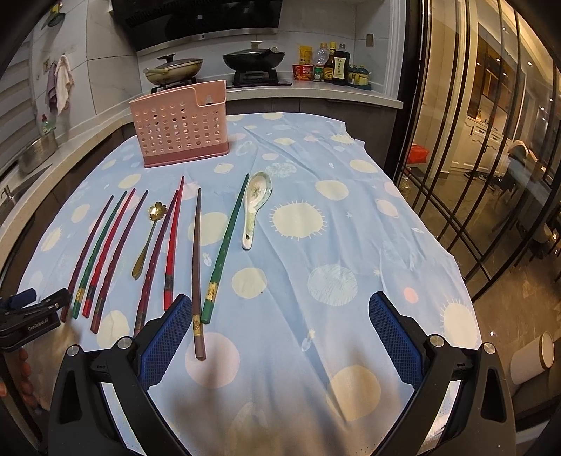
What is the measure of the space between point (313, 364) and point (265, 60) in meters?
1.128

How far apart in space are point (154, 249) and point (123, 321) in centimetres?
9.3

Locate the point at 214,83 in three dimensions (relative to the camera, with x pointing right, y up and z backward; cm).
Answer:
(-13.0, 29.4, -33.0)

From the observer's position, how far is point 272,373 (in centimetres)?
14.1

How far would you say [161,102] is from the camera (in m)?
0.284

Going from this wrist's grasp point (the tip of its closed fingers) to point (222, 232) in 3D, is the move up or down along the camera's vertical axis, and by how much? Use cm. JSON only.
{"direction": "up", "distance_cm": 4.0}

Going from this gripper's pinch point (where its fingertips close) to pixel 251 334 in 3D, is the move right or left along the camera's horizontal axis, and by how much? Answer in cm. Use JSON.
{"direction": "left", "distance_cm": 2.6}

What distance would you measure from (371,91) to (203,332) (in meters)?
1.307

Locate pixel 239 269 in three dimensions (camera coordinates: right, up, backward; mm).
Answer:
(-42, -33, -209)

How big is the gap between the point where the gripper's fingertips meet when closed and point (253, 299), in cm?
6.6

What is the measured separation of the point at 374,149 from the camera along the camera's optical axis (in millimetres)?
1008

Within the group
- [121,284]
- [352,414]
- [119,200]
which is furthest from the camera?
[119,200]

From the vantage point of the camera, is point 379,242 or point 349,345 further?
point 379,242

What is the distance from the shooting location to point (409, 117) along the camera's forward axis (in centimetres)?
86.2

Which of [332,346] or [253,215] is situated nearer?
[332,346]

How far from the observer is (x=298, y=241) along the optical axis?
0.237 metres

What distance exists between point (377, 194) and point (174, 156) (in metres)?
0.373

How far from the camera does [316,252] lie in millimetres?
227

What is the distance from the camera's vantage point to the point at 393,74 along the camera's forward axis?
0.764 metres

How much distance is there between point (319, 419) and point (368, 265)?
0.156 m

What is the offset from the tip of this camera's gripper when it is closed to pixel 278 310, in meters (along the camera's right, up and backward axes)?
(-0.004, -0.027, -0.050)

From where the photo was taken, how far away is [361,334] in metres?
0.162

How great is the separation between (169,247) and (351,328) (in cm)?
20.5

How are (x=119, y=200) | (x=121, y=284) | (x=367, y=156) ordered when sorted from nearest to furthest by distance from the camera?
(x=121, y=284), (x=119, y=200), (x=367, y=156)

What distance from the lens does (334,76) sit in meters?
0.957

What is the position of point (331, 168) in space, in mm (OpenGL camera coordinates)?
(86, 117, -358)
